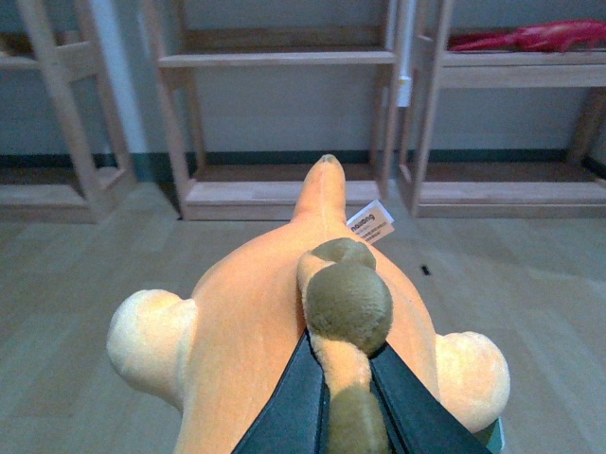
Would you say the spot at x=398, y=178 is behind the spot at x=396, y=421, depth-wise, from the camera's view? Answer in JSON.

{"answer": true}

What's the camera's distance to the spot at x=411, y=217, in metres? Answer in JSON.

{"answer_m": 1.19}

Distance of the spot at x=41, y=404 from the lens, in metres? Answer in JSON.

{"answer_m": 0.66}

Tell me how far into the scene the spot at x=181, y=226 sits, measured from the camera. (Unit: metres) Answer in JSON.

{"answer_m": 1.14}

